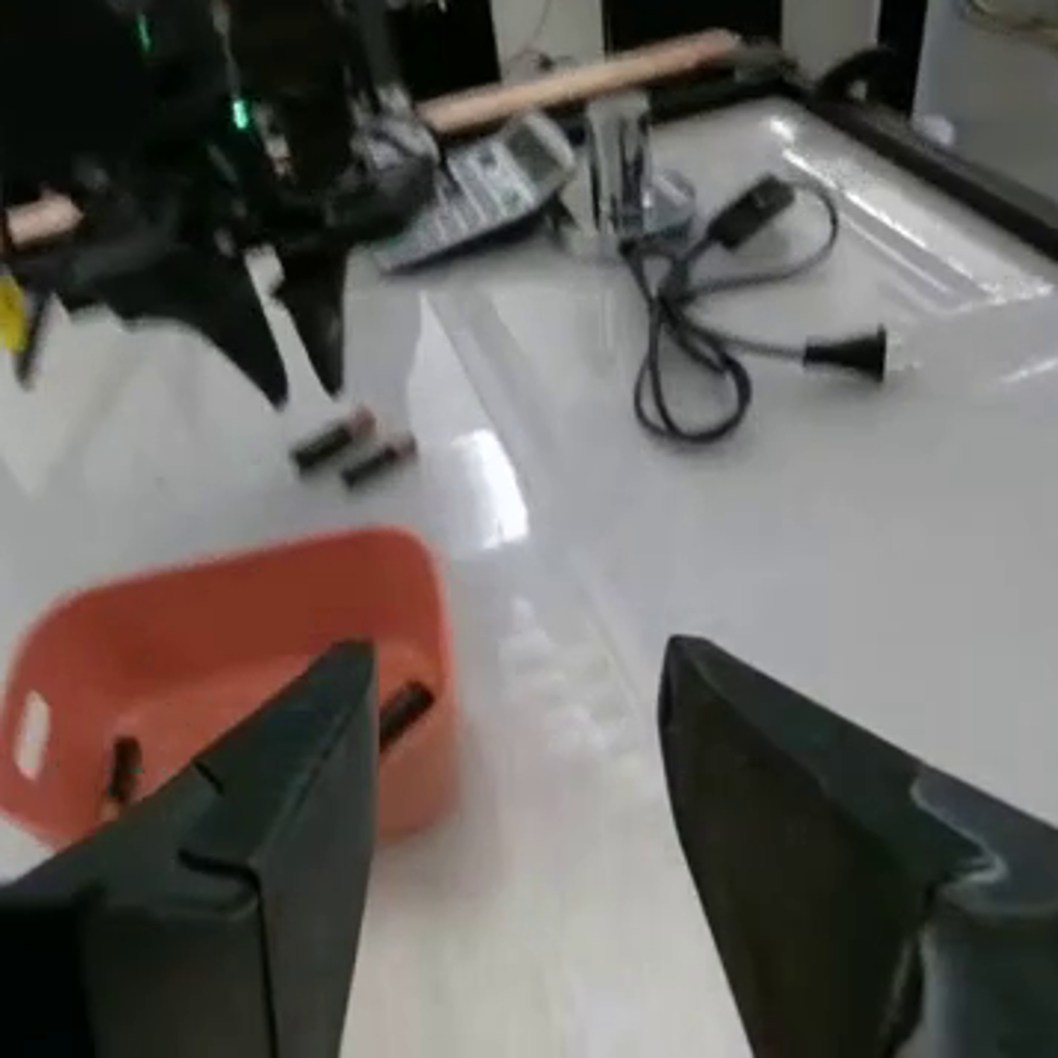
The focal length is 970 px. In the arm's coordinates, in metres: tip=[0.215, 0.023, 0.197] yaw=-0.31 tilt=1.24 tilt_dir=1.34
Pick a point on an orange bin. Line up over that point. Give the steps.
Orange bin: pixel (158, 656)
Going straight down, the gripper lands: below the picture
Offset right in the picture: about -0.161 m
Offset up in the picture: about 0.181 m
Picture right, in the arm's axes = (cos(yaw), sin(yaw)) = (cos(-0.31), sin(-0.31)) = (0.952, -0.305)
Picture up, in the arm's axes = (-sin(yaw), cos(yaw)) = (0.305, 0.952)
Move = offset right * picture right + offset up * picture up = -0.161 * (0.952, -0.305) + 0.181 * (0.305, 0.952) = (-0.098, 0.221) m
New position = tip + move = (0.215, 0.023) + (-0.098, 0.221) = (0.117, 0.244) m
Distance to move = sqrt((-0.098)^2 + 0.221^2) = 0.242 m
Lined up to begin with (within 0.02 m)? 0.242 >= 0.02, so no
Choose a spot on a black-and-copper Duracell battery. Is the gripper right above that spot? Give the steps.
Black-and-copper Duracell battery: pixel (327, 446)
Going straight down, the gripper lands: below the picture
Offset right in the picture: about -0.112 m
Offset up in the picture: about 0.327 m
Picture right, in the arm's axes = (cos(yaw), sin(yaw)) = (cos(-0.31), sin(-0.31)) = (0.952, -0.305)
Picture up, in the arm's axes = (-sin(yaw), cos(yaw)) = (0.305, 0.952)
Move = offset right * picture right + offset up * picture up = -0.112 * (0.952, -0.305) + 0.327 * (0.305, 0.952) = (-0.007, 0.345) m
New position = tip + move = (0.215, 0.023) + (-0.007, 0.345) = (0.208, 0.368) m
Distance to move = sqrt((-0.007)^2 + 0.345^2) = 0.345 m
Lined up (within 0.02 m)? 0.345 >= 0.02, so no
